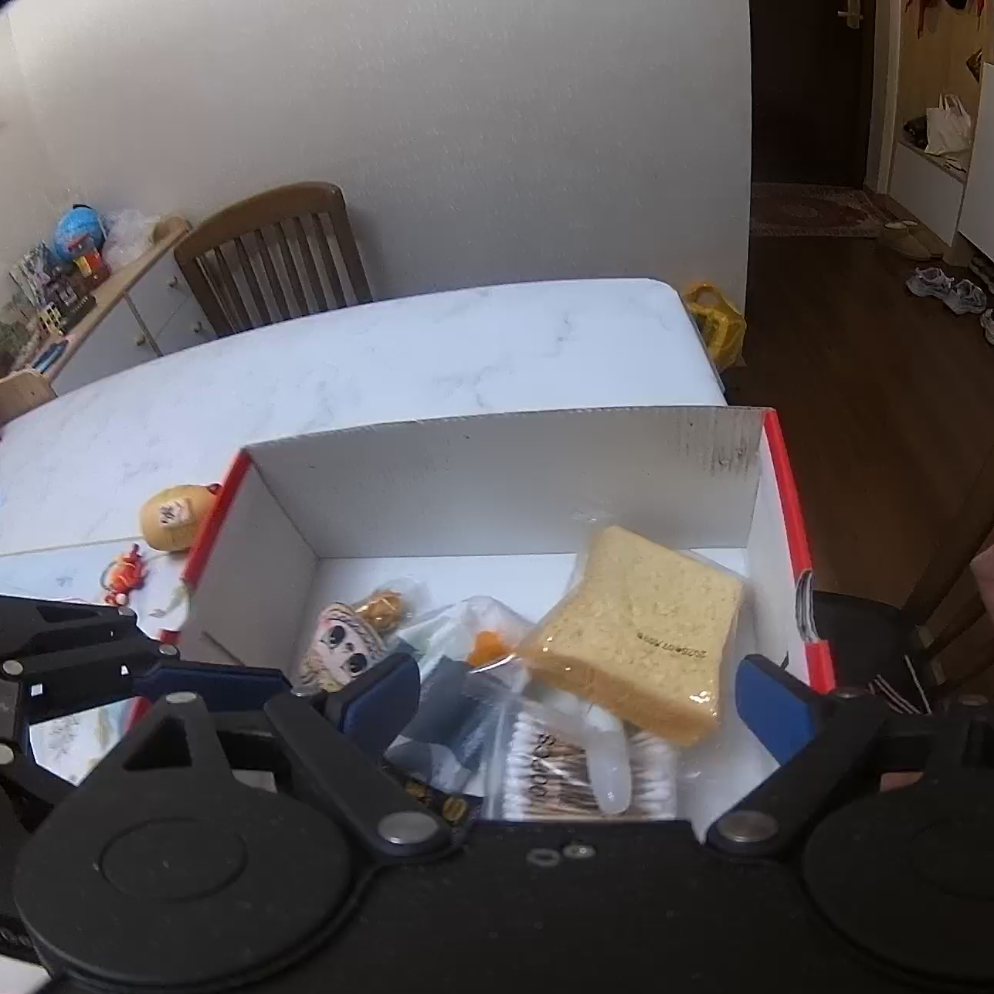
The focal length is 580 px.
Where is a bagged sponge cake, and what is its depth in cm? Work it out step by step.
Location: (637, 639)
Edges: (567, 595), (720, 666)
Size in pixels = √((720 - 567)² + (666 - 595)²) = 169 px
True size ≈ 6.9 cm
Distance = focal length · true size / size in pixels = 580 · 6.9 / 169 = 23.7 cm
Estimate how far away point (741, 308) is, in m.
1.277
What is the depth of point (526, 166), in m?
0.984
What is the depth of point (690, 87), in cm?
85.8
